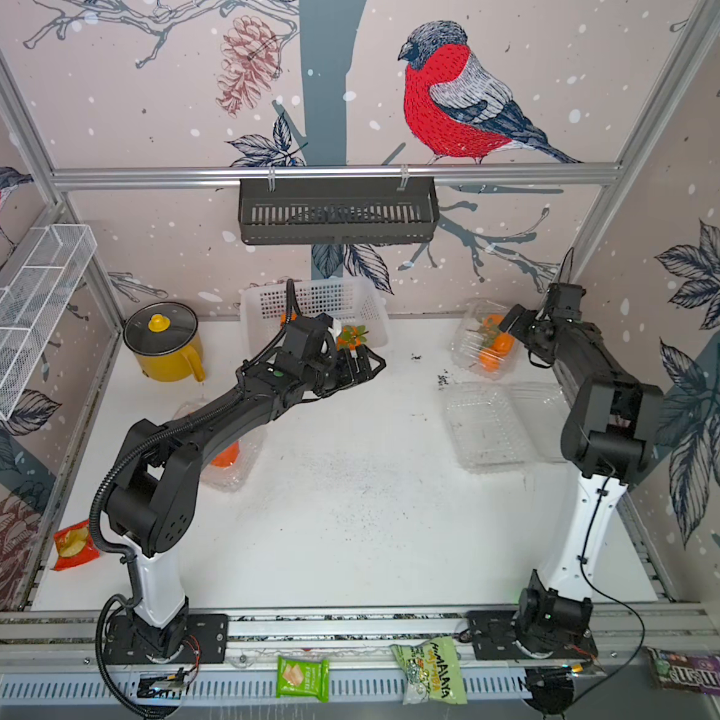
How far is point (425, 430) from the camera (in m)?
1.006
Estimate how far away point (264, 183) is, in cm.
93.4
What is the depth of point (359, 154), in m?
0.948
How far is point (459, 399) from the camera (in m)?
1.046
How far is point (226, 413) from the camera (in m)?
0.573
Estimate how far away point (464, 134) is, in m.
0.913
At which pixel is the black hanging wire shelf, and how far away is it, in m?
(272, 210), 0.953 m
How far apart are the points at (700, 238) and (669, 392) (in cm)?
27.1
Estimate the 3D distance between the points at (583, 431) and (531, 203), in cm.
62.8
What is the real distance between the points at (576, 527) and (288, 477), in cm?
52.4
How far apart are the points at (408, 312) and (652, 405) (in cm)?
71.8
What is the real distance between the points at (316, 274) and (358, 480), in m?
0.545
